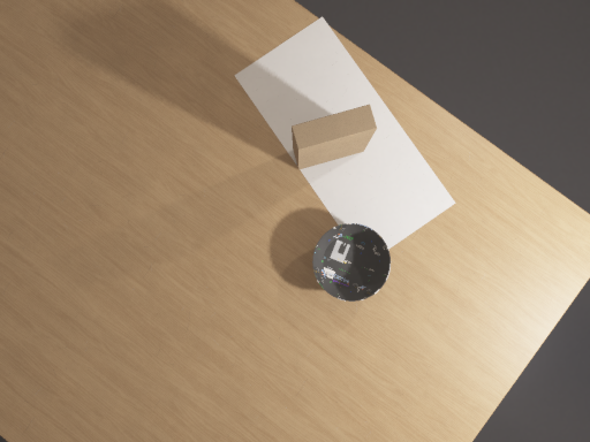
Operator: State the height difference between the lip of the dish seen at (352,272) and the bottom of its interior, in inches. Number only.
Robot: 1.7
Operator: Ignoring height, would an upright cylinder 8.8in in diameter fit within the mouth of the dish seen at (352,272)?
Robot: No
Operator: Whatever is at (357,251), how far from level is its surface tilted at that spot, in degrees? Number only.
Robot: 0
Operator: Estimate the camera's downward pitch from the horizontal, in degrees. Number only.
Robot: 86
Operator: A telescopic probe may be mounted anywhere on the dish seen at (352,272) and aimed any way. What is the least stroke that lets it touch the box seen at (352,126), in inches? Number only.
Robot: 5.0
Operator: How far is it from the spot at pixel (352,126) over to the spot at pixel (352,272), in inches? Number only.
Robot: 11.8
